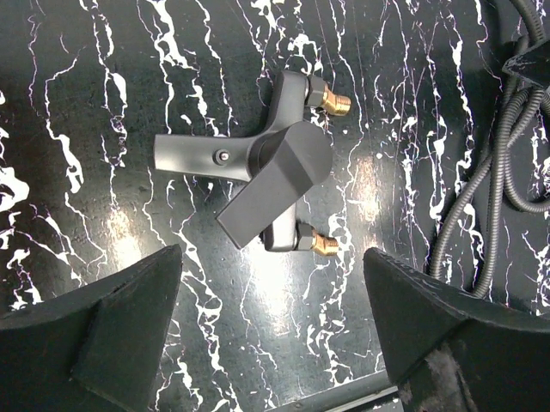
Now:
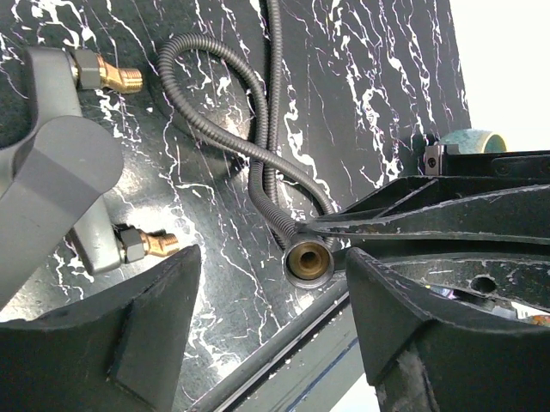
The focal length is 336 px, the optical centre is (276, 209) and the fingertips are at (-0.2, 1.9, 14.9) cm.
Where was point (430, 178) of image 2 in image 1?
out of view
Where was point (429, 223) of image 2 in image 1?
out of view
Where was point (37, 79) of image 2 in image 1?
[282, 93]
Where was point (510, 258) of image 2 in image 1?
out of view
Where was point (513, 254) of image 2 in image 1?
out of view
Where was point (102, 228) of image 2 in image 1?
[288, 217]
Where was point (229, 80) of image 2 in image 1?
[415, 120]
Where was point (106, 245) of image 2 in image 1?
[286, 230]
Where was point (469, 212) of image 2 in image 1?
out of view
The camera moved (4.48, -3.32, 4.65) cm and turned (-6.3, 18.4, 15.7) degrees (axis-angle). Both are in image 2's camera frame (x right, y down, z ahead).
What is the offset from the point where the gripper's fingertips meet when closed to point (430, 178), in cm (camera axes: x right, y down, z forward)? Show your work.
In image 1: out of view, so can't triangulate
Depth by eye: about 18.2 cm
Right of the camera = (x - centre x) * depth / focal length = (430 - 276) * 18.2 / 336 = 8.3 cm
Down from the camera = (y - centre y) * depth / focal length = (178 - 209) * 18.2 / 336 = -1.7 cm
Offset = (right, down, depth) - fingertips = (8.3, -1.7, 18.2) - (-0.2, 1.9, 14.9) = (8.5, -3.6, 3.3) cm
Between the fingers? no
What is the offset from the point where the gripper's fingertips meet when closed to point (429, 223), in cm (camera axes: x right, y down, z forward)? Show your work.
In image 1: out of view, so can't triangulate
Depth by eye: about 14.3 cm
Right of the camera = (x - centre x) * depth / focal length = (429 - 276) * 14.3 / 336 = 6.5 cm
Down from the camera = (y - centre y) * depth / focal length = (223 - 209) * 14.3 / 336 = 0.6 cm
Offset = (right, down, depth) - fingertips = (6.5, 0.6, 14.3) - (-0.2, 1.9, 14.9) = (6.7, -1.3, -0.6) cm
Between the fingers? no
